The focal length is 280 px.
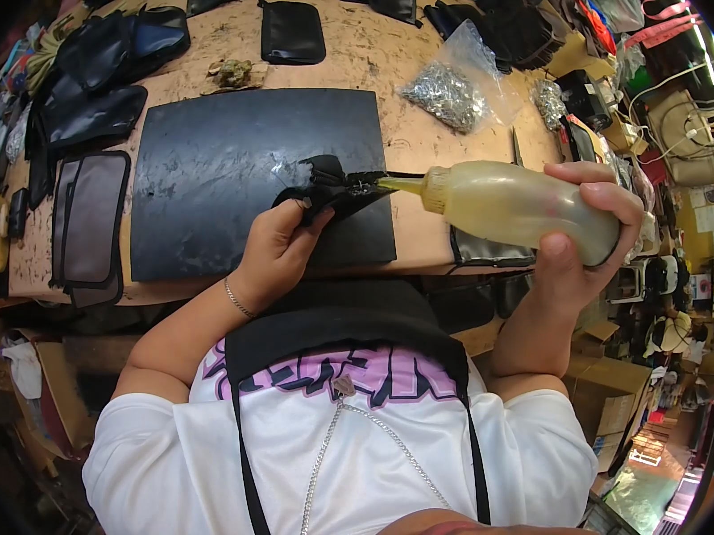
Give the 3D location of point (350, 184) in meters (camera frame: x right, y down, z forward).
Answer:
(-0.003, -0.046, 0.148)

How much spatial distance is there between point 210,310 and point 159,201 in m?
0.20

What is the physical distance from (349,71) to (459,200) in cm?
44.2

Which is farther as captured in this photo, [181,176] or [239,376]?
[181,176]

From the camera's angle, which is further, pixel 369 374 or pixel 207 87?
pixel 207 87

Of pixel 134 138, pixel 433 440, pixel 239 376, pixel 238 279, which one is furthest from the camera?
pixel 134 138

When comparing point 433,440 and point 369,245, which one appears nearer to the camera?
point 433,440

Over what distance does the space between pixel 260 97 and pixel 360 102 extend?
16.5 centimetres

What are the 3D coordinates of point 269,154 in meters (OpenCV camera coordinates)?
(-0.128, -0.165, 0.362)

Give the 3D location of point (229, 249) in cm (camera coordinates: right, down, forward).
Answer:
(-17.5, -2.4, 34.8)

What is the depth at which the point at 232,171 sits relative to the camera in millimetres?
348

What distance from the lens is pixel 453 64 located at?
0.42m

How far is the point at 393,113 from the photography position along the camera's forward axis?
0.44 metres

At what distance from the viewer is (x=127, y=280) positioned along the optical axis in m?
0.32

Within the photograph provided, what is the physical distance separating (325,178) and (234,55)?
476 mm

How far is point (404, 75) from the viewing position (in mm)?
447

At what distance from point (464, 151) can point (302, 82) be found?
332mm

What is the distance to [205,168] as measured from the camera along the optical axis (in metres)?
0.34

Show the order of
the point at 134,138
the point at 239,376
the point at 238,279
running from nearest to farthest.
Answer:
the point at 239,376 < the point at 238,279 < the point at 134,138

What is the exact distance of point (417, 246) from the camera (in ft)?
1.44

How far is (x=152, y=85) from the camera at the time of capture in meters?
0.32

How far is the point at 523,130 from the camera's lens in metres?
0.53

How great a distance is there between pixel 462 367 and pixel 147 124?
1.852ft
